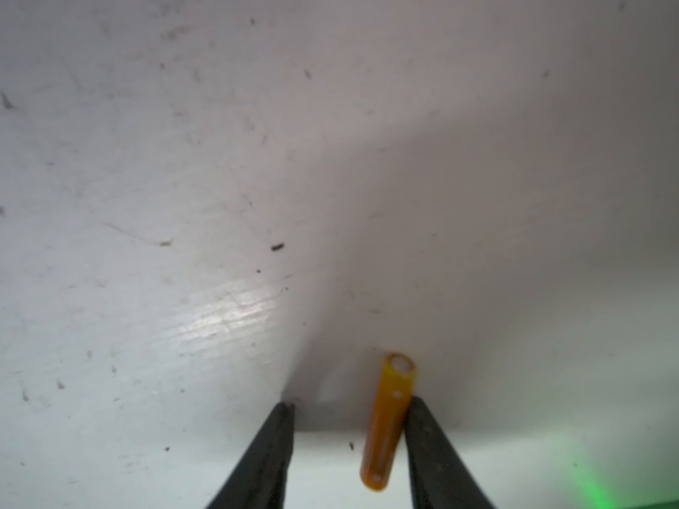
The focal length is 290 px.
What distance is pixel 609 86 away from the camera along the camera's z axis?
0.063m

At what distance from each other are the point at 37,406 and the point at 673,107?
0.192 metres

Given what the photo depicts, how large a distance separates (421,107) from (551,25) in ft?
0.102

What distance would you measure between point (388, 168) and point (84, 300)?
3.51 inches

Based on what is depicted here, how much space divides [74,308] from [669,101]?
0.522 ft

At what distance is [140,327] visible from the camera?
84 mm

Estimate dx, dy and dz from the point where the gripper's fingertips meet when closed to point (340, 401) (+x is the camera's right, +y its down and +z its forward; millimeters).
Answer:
(-2, -5, -3)

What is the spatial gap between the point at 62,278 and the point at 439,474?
4.18 inches

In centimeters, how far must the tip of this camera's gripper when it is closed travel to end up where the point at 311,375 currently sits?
1.8

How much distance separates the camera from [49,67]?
6.4cm

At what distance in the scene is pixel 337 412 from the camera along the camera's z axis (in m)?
0.094

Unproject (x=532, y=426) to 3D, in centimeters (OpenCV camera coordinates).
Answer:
(6.5, 5.4, 9.4)

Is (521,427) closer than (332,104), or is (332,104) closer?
(332,104)

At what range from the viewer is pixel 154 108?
6.6cm

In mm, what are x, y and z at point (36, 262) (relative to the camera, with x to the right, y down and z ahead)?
(-80, 2, 78)

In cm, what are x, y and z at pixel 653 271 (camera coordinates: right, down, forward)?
(8.7, 0.4, 7.6)

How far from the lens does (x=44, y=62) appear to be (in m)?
0.064

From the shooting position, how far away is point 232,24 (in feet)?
0.199

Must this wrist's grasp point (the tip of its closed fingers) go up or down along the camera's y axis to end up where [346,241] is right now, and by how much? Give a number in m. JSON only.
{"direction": "up", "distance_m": 0.052}

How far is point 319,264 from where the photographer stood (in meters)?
0.078

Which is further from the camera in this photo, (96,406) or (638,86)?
(96,406)

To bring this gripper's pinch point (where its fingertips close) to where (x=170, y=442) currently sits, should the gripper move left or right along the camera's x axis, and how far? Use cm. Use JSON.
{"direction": "left", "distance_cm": 5.8}

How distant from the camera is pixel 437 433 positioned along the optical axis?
7.6 cm

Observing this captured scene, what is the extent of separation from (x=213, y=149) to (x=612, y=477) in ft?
0.540
